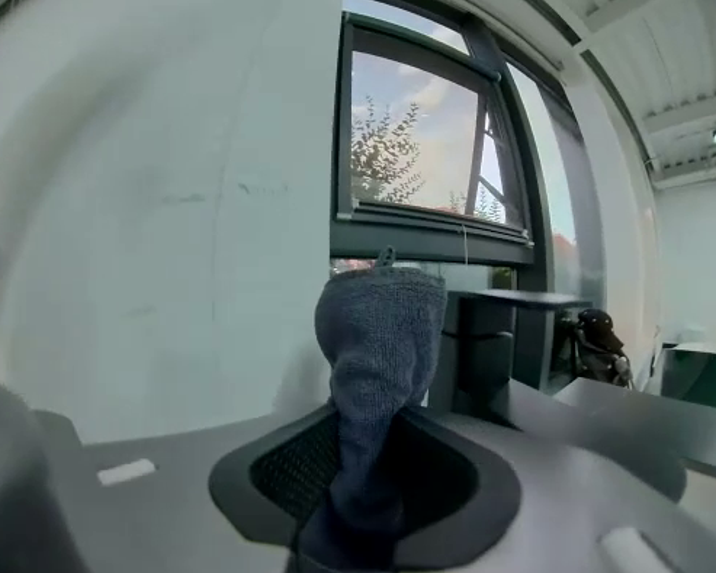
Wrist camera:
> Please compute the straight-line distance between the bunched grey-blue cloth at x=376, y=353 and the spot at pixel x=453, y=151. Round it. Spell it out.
Eighty-five centimetres.
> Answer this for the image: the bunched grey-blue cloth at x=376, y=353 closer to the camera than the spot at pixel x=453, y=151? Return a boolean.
True
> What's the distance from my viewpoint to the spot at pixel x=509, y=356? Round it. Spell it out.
Twelve centimetres.
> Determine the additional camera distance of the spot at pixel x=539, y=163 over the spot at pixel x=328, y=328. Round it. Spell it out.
Fifty-four centimetres.
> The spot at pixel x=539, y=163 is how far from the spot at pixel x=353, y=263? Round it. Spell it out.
Eighty-three centimetres.
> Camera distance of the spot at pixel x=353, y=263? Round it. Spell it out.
Fifty-six centimetres.
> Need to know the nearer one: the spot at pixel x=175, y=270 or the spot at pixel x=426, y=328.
The spot at pixel x=426, y=328.
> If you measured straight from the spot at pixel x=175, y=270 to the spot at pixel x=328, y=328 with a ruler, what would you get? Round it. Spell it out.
Fifteen centimetres.
